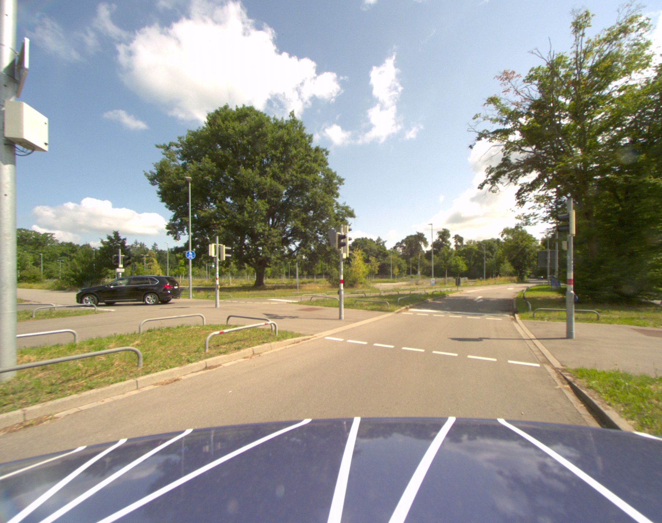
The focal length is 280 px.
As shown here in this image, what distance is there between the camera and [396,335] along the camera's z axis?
27.1 ft

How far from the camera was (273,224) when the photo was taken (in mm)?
32645

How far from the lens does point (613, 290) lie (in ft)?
39.1

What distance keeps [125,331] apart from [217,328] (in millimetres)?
2649

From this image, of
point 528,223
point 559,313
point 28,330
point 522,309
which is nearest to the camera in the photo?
point 28,330

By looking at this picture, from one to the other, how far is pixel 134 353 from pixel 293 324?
15.2ft

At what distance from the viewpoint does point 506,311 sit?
13.2 meters

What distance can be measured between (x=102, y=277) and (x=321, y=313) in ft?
111

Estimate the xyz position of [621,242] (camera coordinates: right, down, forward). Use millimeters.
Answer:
(14301, -961, 12456)

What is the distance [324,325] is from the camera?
959cm

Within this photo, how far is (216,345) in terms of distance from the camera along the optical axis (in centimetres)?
665

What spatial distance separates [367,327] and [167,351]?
5.86m

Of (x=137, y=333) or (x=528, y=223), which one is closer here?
(x=137, y=333)

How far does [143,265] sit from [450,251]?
63.3 meters

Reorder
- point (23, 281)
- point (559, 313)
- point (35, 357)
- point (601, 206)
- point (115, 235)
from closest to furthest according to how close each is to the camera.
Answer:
point (35, 357) < point (559, 313) < point (601, 206) < point (115, 235) < point (23, 281)

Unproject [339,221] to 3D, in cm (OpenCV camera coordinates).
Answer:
(113, -424, 3048)

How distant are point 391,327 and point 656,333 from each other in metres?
7.94

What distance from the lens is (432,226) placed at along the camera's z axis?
3697cm

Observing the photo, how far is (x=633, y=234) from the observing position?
40.3 ft

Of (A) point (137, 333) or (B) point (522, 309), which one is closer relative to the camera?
(A) point (137, 333)

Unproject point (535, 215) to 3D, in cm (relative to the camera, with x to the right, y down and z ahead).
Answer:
(1460, -331, 1873)

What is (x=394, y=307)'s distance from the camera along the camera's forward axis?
14.1m

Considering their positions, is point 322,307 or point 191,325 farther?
point 322,307
